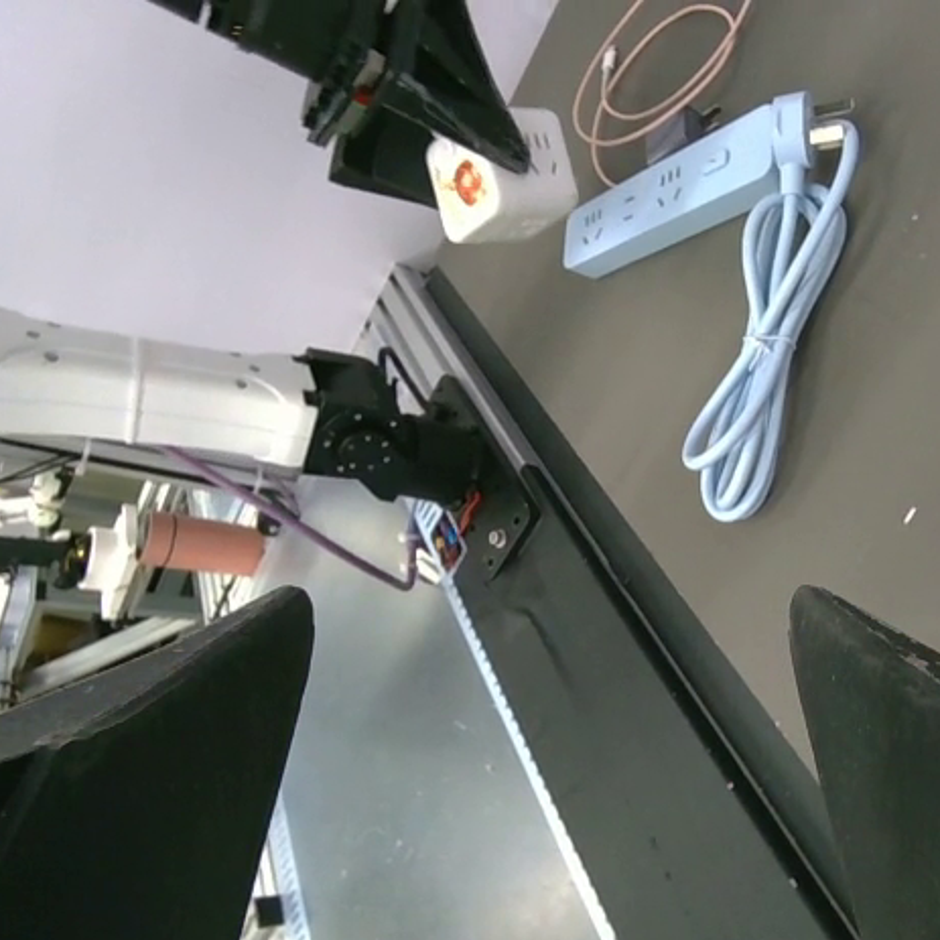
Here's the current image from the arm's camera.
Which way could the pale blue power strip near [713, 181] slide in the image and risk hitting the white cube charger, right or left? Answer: left
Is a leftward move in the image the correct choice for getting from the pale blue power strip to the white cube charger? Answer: yes
